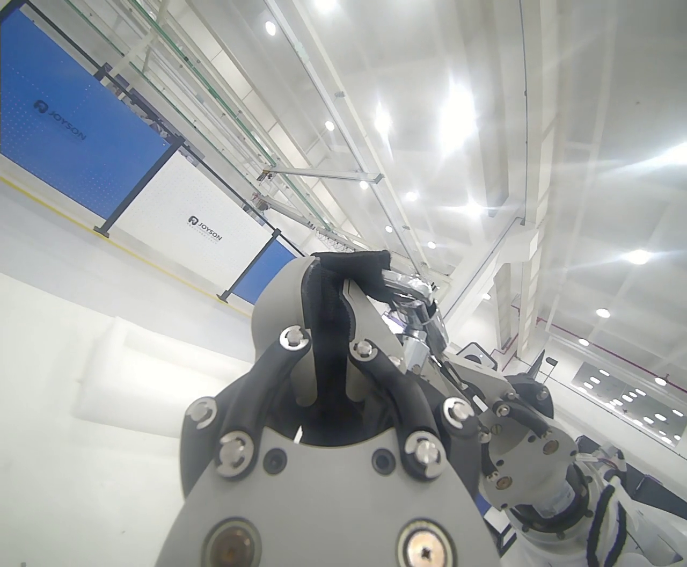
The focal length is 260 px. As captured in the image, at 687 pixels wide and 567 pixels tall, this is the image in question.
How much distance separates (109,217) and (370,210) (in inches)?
198.95

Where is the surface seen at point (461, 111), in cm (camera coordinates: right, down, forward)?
(181.1, -243.2, 352.1)

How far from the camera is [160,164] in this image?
236.0cm

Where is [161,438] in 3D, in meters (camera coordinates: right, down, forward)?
(-0.217, 0.195, 0.311)

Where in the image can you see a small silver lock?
(409, 295)

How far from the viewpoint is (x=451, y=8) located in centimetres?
263.4

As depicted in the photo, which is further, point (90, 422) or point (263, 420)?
point (90, 422)

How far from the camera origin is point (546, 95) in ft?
9.000

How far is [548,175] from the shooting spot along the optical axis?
3.623 metres

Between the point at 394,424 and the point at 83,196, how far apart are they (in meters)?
3.206

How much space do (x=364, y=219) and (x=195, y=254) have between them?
4.569 meters

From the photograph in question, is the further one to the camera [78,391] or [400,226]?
[400,226]

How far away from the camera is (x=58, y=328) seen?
33.0cm

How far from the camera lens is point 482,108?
3409 millimetres

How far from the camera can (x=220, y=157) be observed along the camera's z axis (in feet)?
20.074

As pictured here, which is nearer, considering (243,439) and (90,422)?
(243,439)

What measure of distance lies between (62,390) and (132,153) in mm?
2786

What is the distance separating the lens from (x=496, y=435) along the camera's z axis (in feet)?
0.529
